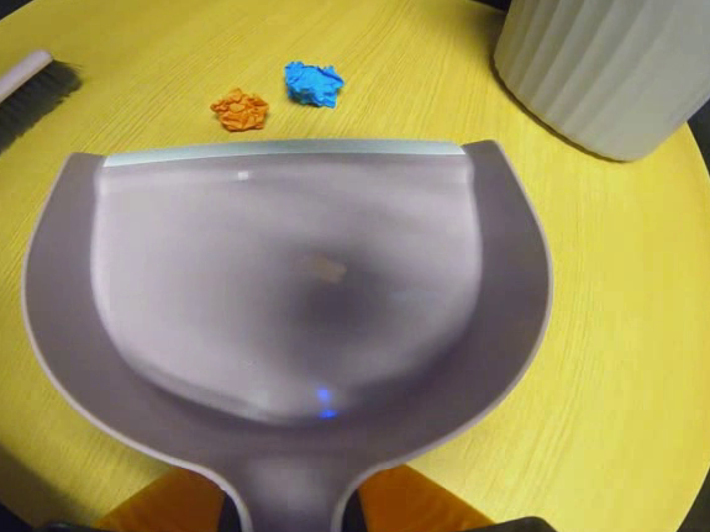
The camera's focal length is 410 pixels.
Estimate the camera's range to pixel (406, 173).
(A) 0.8 inches (B) 1.7 inches (C) 3.4 inches (D) 6.9 inches
D

Looking at this photo, is pixel (198, 422) or pixel (109, 440) farther from where the picture was taken?
(A) pixel (109, 440) (B) pixel (198, 422)
A

Estimate depth: pixel (536, 56).
(A) 9.9 inches (B) 6.5 inches (C) 4.3 inches
A

